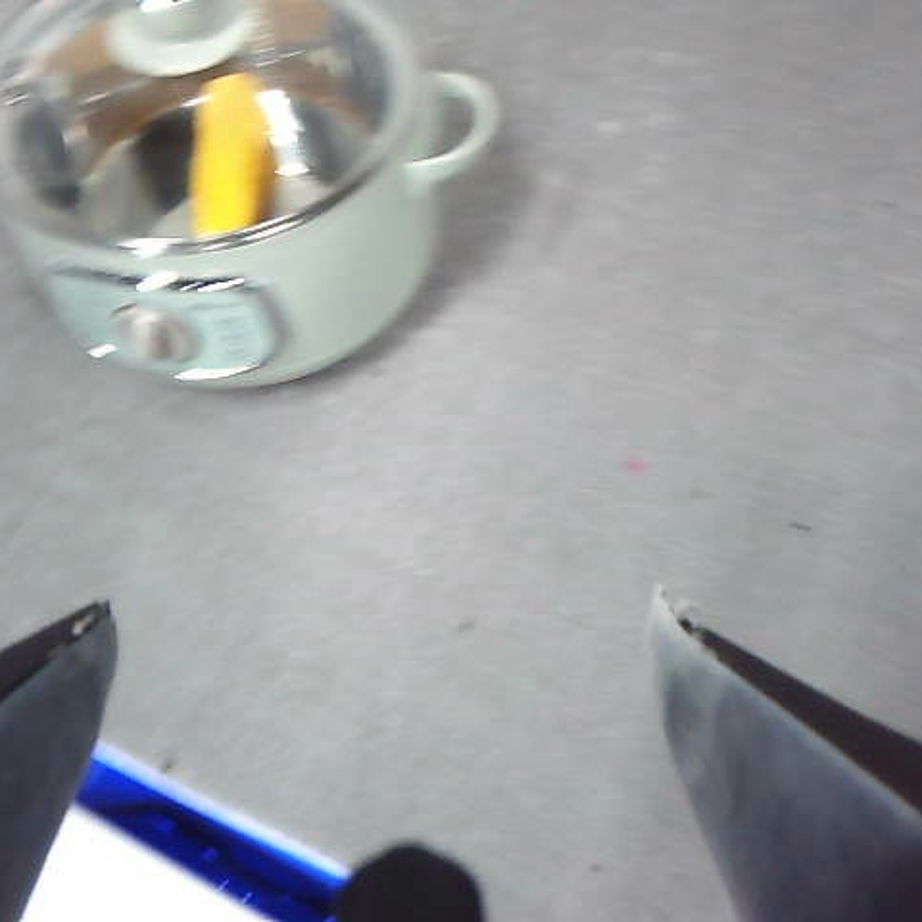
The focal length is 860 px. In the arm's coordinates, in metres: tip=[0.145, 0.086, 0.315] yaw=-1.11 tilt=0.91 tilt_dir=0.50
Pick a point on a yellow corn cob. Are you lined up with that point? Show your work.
Yellow corn cob: at (235, 164)
Going straight down, the gripper lands at: (419, 855)
Error right in the image: about -0.103 m
Error up in the image: about 0.350 m
Image right, in the arm's axes = (cos(yaw), sin(yaw)) = (cos(-1.11), sin(-1.11)) = (0.445, -0.896)
Image up, in the arm's axes = (-sin(yaw), cos(yaw)) = (0.896, 0.445)
Move = error right * image right + error up * image up = -0.103 * (0.445, -0.896) + 0.350 * (0.896, 0.445) = (0.268, 0.248) m
New position = tip + move = (0.145, 0.086) + (0.268, 0.248) = (0.413, 0.334) m
Distance to move = sqrt(0.268^2 + 0.248^2) = 0.365 m
Lined up (within 0.02 m)? 0.365 >= 0.02, so no
